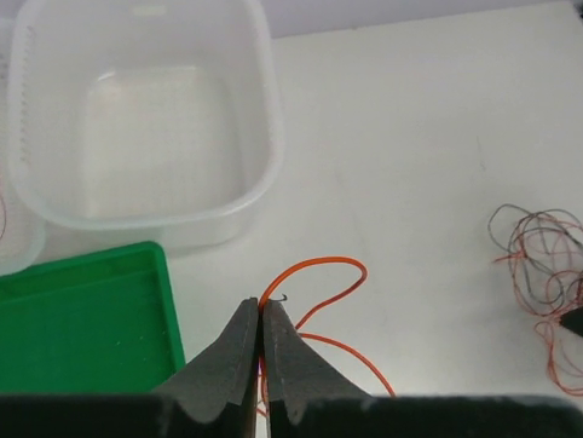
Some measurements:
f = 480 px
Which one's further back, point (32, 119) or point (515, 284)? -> point (515, 284)
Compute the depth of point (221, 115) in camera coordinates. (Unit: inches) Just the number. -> 27.3
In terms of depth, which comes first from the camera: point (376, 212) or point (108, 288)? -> point (108, 288)
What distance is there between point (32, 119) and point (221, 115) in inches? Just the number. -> 10.3
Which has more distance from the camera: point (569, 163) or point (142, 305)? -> point (569, 163)
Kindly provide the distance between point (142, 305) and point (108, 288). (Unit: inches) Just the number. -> 1.9
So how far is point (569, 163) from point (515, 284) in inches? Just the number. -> 8.9
